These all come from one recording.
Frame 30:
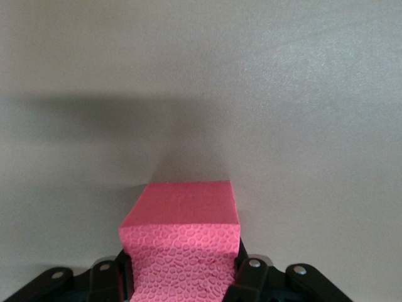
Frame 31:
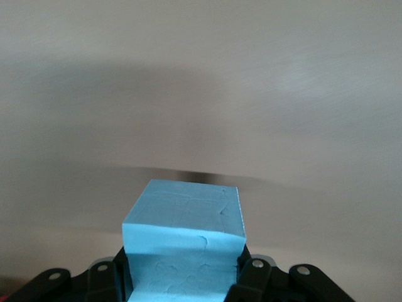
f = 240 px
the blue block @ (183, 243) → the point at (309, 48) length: 15.9 cm
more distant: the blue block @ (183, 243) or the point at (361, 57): The point at (361, 57)
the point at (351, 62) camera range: 17.8 cm
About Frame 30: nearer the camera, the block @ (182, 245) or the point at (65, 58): The block @ (182, 245)
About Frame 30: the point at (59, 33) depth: 15.1 cm
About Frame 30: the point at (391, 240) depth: 18.4 cm
